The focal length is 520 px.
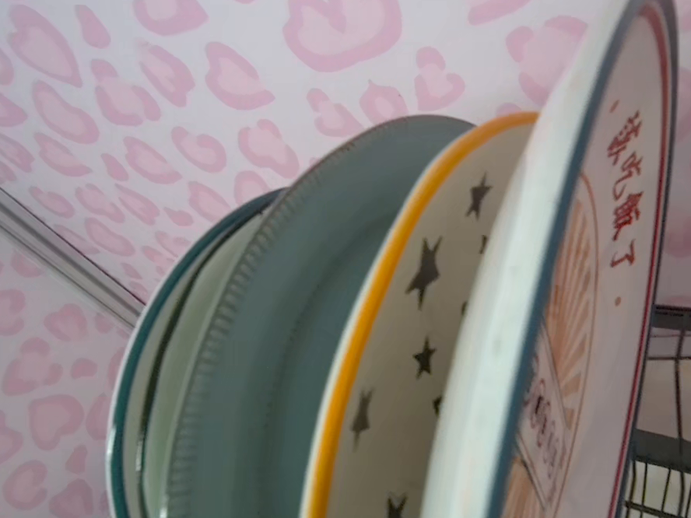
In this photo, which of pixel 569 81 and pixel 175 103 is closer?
pixel 569 81

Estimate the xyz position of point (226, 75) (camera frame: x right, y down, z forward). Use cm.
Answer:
(-10.0, -14.9, 47.6)

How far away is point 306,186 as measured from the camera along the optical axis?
0.492 ft

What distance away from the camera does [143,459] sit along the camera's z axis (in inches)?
7.19

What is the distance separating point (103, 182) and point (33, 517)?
0.460 meters

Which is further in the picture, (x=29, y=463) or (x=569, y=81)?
(x=29, y=463)

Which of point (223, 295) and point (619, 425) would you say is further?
point (619, 425)

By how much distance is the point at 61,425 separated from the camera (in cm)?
82.9

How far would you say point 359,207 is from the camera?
16.3 cm

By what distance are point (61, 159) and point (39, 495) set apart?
44.8 cm

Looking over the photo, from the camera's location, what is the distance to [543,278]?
0.065m

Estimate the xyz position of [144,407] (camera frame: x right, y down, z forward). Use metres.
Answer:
(-0.065, 0.047, 0.186)

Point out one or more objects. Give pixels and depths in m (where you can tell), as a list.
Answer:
- star plate (402, 360)
- white sunburst plate (562, 360)
- teal-grey plate (257, 398): 0.146 m

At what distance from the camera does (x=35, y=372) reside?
0.810 meters

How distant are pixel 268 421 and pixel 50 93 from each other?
55.5cm

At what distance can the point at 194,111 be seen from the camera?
52.4cm

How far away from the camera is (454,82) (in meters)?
0.388

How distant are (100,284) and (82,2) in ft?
1.543
